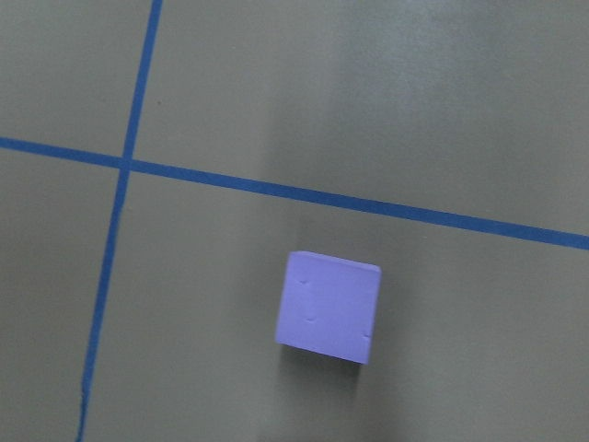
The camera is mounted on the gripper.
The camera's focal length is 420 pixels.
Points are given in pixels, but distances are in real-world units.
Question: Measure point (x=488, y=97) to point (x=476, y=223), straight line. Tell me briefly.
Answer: About 9.6 cm, straight-line.

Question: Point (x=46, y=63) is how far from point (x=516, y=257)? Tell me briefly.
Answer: I'd say 43.7 cm.

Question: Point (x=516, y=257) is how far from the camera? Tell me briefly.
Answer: It's about 31.2 cm away.

